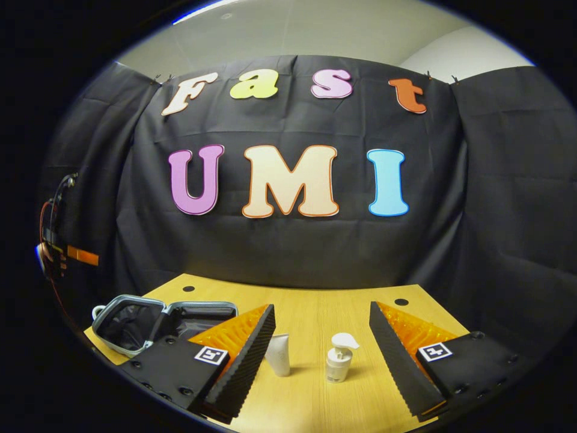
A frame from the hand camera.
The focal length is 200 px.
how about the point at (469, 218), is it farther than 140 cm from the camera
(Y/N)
N.
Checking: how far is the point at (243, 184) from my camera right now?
About 70.7 cm.
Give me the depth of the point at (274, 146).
About 70.8 cm.
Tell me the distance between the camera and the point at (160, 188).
About 74.2 cm.
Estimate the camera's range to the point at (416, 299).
About 53.6 cm.
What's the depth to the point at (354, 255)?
About 67.7 cm.
